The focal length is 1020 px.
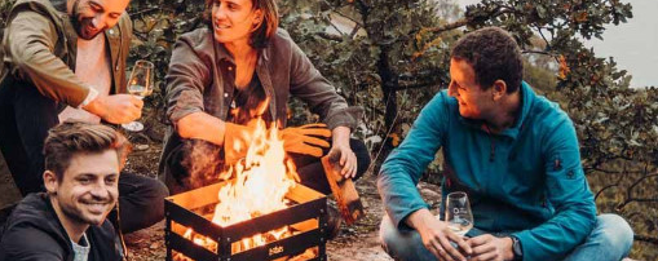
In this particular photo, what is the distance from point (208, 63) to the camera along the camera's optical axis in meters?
5.90

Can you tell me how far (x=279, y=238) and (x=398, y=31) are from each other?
3361mm

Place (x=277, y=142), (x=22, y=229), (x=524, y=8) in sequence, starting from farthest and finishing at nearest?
(x=524, y=8)
(x=277, y=142)
(x=22, y=229)

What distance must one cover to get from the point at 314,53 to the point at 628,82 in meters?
2.62

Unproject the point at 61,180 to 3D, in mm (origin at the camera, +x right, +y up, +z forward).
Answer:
(-1033, -192, 3883)

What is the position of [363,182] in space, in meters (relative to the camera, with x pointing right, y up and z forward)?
(0.26, -0.40, 7.80)

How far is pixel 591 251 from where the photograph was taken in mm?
4859

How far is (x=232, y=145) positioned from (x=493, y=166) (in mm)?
1491

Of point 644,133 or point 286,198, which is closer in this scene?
point 286,198

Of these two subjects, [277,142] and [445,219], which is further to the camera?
[277,142]

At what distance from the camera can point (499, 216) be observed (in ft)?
16.9

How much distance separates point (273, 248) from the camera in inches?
205

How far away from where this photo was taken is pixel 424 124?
5214 mm

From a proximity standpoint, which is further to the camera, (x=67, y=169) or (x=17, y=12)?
(x=17, y=12)

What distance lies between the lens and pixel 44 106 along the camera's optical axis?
17.4 ft

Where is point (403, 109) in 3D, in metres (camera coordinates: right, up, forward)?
(0.64, 0.18, 8.85)

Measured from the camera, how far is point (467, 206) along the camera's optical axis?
4.54m

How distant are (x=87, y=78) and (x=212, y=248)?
141cm

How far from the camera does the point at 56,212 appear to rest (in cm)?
392

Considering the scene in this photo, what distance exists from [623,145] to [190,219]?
4652 millimetres

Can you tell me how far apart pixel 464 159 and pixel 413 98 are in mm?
3813

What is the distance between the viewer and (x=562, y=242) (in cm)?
478

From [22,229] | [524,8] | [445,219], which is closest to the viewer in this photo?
[22,229]
